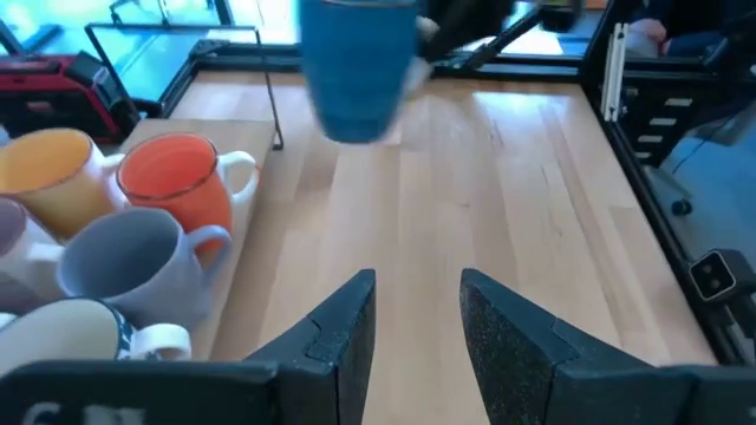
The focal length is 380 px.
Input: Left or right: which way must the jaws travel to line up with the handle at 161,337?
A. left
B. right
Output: A. left
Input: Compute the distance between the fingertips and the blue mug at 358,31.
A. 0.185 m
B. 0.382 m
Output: A. 0.185 m
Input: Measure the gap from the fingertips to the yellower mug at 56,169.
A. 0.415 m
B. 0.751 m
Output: A. 0.415 m
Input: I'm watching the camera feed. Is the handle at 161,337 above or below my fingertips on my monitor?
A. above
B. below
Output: B. below
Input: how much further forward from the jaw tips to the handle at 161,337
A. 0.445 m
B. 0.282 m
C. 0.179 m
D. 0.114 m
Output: D. 0.114 m
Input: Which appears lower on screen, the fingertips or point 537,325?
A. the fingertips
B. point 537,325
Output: B. point 537,325
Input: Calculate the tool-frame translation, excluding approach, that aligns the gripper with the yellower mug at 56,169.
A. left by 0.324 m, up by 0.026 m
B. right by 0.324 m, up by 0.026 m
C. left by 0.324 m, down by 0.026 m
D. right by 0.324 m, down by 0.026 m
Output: C. left by 0.324 m, down by 0.026 m
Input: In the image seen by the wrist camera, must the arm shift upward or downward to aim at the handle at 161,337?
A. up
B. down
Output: B. down
